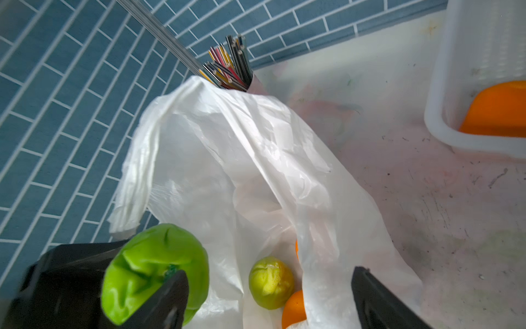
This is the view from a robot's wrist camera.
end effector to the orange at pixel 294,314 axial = 78 mm
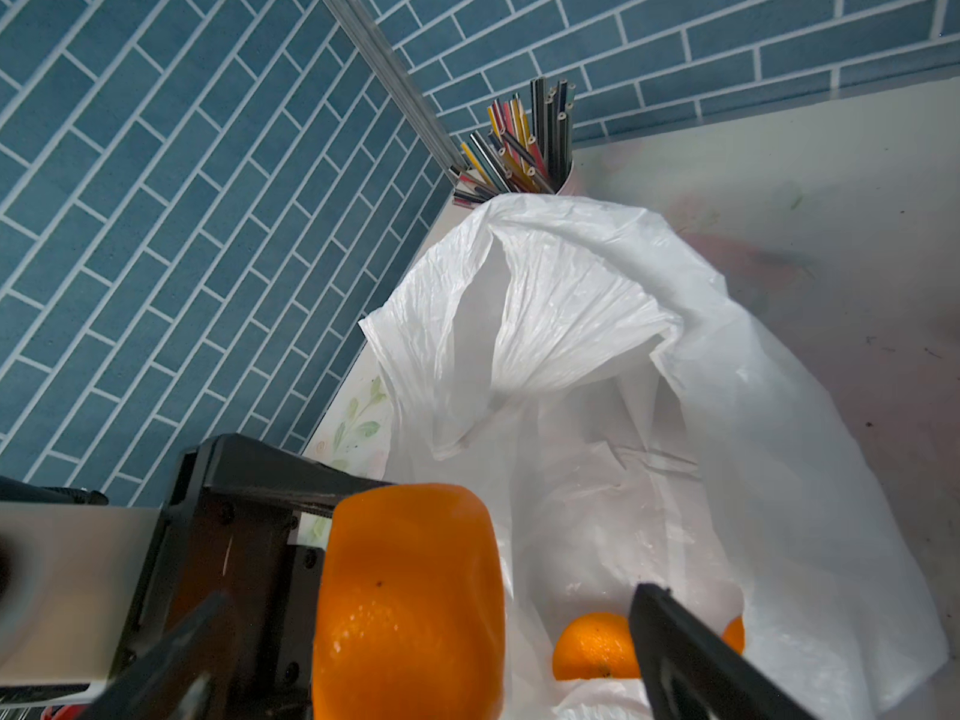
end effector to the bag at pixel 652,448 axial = 227 mm
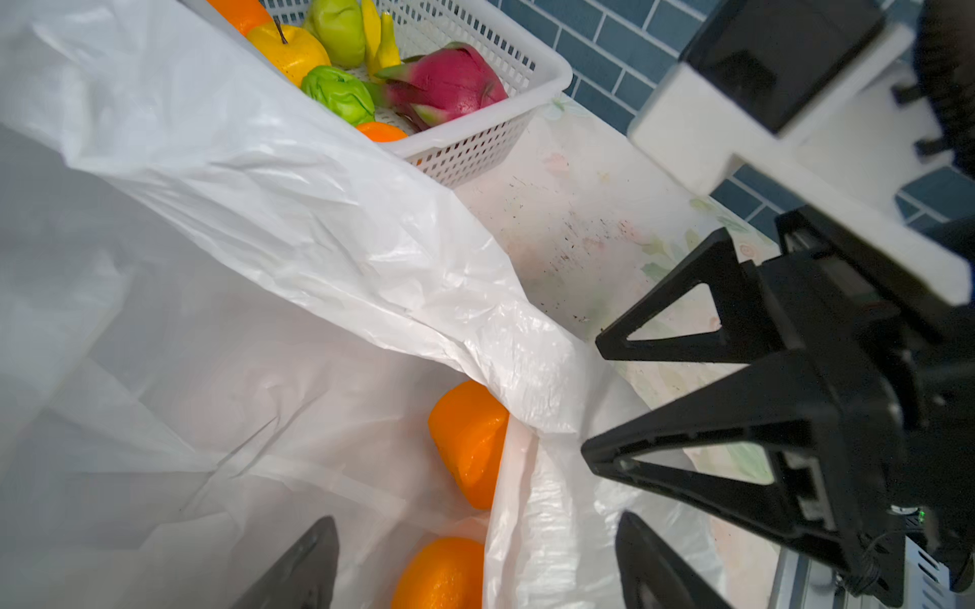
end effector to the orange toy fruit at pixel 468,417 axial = 96 mm
